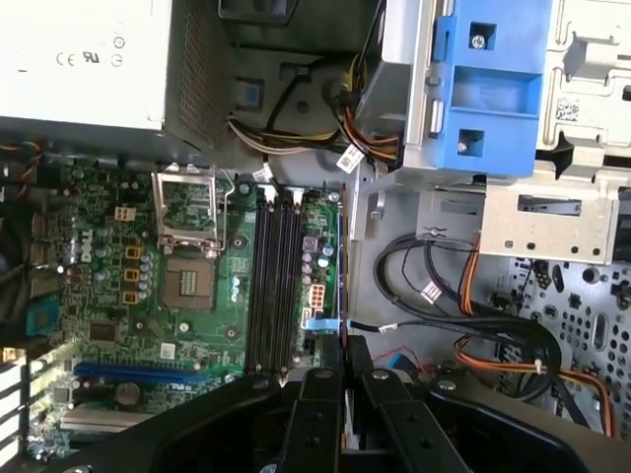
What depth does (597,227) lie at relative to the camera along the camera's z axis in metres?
0.173

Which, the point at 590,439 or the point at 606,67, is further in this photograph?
the point at 606,67

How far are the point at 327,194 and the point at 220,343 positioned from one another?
151 mm

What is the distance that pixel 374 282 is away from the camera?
0.335 meters

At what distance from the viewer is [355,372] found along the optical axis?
0.126 metres

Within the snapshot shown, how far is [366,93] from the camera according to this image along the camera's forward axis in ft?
0.742

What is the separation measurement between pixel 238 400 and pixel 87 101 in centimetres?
14.5

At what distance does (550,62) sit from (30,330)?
1.210 ft

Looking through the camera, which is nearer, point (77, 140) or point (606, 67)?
point (606, 67)

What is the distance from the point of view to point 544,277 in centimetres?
28.6

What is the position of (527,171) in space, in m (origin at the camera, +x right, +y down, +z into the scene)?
(0.089, -0.029, 0.162)

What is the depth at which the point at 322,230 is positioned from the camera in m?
0.316

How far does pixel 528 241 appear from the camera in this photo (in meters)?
0.173

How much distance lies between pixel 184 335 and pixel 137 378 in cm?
5.1

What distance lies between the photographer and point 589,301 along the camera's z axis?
0.788 feet

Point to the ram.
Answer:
[343, 281]

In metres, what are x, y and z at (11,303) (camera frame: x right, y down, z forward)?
(-0.200, 0.041, 0.253)

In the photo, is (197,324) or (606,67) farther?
(197,324)
